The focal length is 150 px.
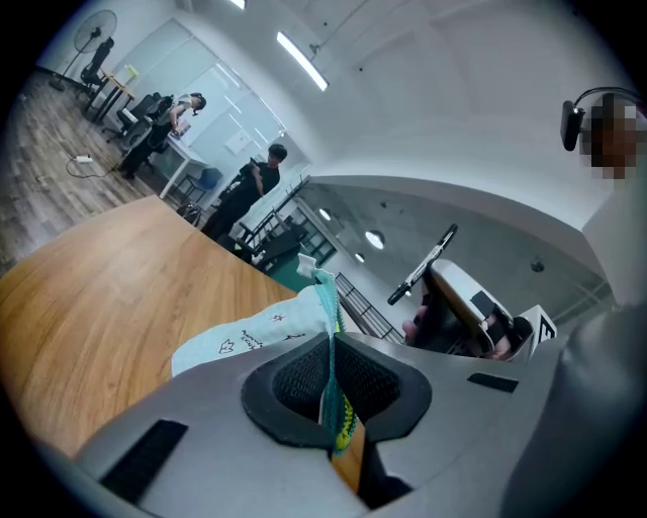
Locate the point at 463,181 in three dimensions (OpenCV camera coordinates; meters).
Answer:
(1.024, -0.592, 0.869)

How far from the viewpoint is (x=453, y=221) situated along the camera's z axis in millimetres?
2567

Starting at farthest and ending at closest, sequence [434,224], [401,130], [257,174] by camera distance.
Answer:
[434,224] → [401,130] → [257,174]

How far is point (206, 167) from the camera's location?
7.165ft

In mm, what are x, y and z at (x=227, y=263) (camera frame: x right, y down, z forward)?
(-474, 21, 641)

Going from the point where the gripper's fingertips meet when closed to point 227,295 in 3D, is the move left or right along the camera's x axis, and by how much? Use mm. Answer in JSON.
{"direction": "left", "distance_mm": 372}

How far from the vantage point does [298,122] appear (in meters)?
2.60

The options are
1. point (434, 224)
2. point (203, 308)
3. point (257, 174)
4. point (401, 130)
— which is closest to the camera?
point (203, 308)

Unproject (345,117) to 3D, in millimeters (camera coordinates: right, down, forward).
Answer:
(360, -3184, 2714)

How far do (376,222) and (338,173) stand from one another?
319.4cm

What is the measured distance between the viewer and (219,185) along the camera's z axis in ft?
8.12

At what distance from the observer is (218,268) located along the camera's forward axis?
1.821 ft

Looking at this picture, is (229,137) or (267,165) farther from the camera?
(229,137)

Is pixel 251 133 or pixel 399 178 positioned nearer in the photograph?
pixel 399 178

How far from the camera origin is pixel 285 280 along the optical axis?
139.5 centimetres

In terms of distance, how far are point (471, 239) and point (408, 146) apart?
2305 mm

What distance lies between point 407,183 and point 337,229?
5348mm

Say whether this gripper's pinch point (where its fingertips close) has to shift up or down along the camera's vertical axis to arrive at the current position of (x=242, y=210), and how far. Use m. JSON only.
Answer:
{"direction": "up", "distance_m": 0.667}

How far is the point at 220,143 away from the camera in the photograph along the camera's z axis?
214.3 cm

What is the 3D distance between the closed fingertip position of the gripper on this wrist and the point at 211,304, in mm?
474

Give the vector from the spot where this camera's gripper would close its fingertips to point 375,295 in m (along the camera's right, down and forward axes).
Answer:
(2.213, 1.718, 6.954)

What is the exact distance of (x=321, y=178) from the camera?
2.85 m

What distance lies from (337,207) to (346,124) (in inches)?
146.14

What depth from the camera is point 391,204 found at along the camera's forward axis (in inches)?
150.49

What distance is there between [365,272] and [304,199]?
452.9 cm

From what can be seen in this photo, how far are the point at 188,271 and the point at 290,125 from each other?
3573mm

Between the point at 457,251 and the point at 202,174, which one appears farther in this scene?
the point at 457,251
